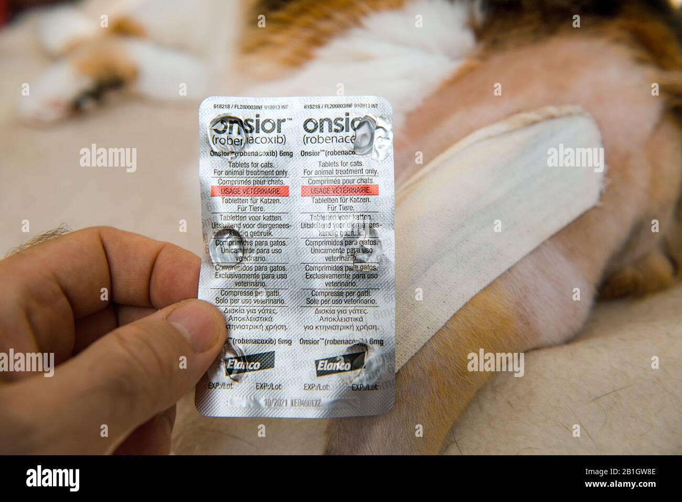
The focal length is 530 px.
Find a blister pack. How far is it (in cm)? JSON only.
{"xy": [299, 254], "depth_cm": 16.9}
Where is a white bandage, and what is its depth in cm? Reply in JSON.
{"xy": [477, 206], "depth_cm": 18.5}
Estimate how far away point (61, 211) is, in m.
0.264
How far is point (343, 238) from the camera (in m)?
0.169
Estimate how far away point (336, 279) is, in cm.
16.9
